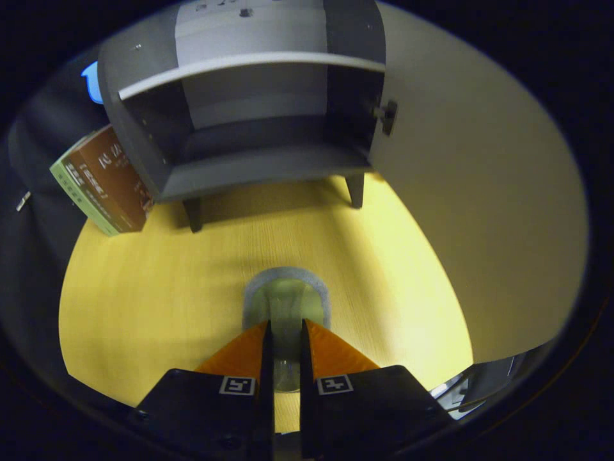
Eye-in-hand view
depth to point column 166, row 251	28.9 cm
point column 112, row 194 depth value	23.7 cm
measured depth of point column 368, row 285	27.1 cm
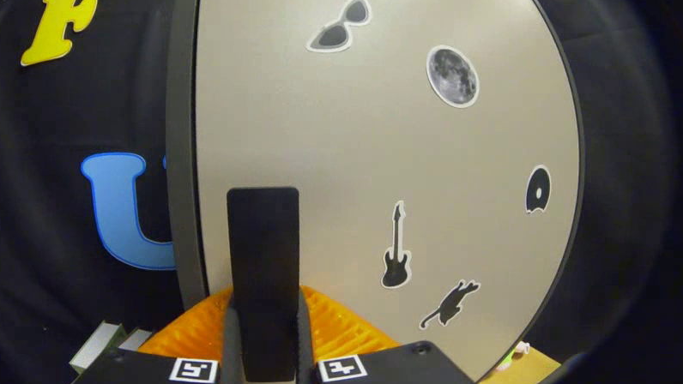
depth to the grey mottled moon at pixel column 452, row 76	16.6 cm
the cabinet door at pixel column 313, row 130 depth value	14.4 cm
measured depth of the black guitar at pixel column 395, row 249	16.8 cm
